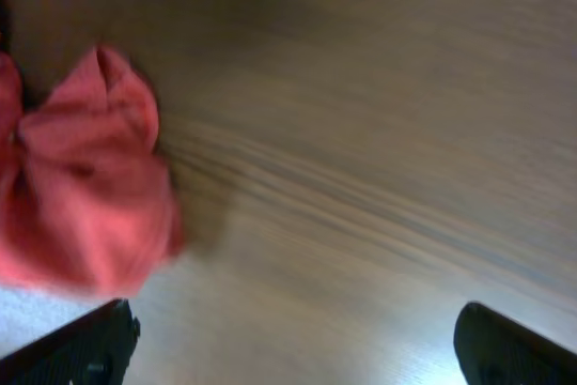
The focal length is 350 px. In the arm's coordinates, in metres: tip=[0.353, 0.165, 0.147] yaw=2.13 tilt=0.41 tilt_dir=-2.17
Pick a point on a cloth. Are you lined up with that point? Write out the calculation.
Cloth: at (68, 213)
Where the gripper would land: (333, 229)
Gap right in the image ≈ -0.171 m
Gap up in the image ≈ 0.011 m
Image right, in the arm's axes = (cos(yaw), sin(yaw)) = (cos(2.13), sin(2.13)) = (-0.531, 0.848)
Image up, in the arm's axes = (-sin(yaw), cos(yaw)) = (-0.848, -0.531)
Move = gap right · image right + gap up · image up = -0.171 · (-0.531, 0.848) + 0.011 · (-0.848, -0.531) = (0.081, -0.151) m
Target = tip + move = (0.353, 0.165) + (0.081, -0.151) = (0.434, 0.014) m
Length of the move = √(0.081² + (-0.151)²) = 0.171 m
Lined up (within 0.02 m)? 0.171 ≥ 0.02, so no
